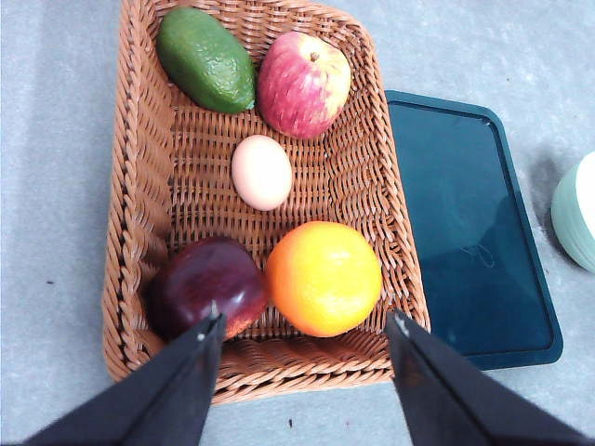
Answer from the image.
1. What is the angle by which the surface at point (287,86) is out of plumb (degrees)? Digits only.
28
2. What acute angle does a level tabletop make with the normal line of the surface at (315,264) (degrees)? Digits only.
72
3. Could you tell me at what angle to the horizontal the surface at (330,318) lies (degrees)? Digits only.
49
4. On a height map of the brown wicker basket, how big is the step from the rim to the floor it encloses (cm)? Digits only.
6
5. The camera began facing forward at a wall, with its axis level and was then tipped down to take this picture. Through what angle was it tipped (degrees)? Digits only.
61
